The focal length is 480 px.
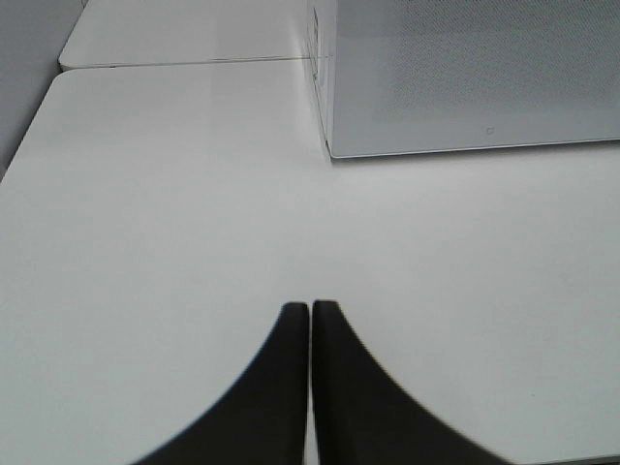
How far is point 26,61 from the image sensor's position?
62.6 cm

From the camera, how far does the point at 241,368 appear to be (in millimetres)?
379

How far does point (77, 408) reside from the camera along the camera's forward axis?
35.9 cm

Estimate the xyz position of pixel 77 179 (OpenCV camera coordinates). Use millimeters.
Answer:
(-253, -35, 530)

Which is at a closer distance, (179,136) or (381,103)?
(381,103)

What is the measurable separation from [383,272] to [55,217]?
0.33 metres

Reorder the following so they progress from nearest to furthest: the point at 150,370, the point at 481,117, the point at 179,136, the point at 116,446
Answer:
the point at 116,446
the point at 150,370
the point at 481,117
the point at 179,136

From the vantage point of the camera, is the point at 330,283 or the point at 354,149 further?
the point at 354,149

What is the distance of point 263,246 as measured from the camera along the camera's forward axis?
463mm

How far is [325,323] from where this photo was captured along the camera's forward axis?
0.10m

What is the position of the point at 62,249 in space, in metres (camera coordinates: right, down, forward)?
(-0.236, 0.036, 0.463)

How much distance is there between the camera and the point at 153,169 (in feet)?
1.78

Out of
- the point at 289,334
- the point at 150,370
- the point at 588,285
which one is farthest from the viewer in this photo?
the point at 588,285

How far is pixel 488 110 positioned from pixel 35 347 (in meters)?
0.48

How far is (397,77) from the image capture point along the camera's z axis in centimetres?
46.2

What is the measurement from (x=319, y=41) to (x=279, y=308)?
0.32 meters

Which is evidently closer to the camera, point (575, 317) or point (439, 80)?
point (575, 317)

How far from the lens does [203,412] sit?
0.35m

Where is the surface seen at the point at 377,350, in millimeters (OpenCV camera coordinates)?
(56, 112, 389)

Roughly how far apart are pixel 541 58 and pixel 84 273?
0.47 meters

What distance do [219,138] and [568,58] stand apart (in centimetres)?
38.0

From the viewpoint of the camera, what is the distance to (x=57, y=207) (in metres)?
0.50

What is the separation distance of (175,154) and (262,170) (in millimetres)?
106
